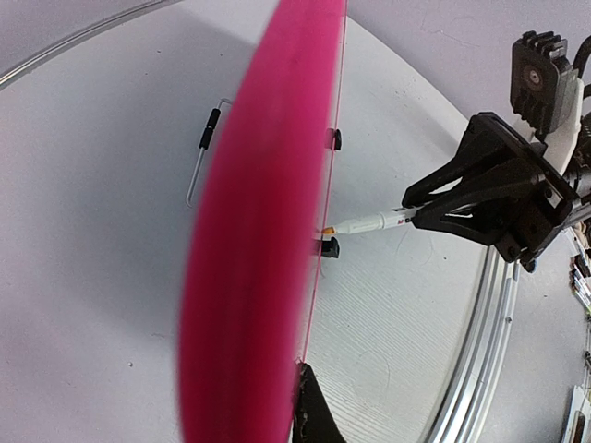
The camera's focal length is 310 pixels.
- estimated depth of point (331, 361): 303 mm.
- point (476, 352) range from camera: 369 mm.
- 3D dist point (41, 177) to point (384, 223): 332 mm.
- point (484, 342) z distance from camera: 380 mm.
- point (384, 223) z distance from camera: 173 mm.
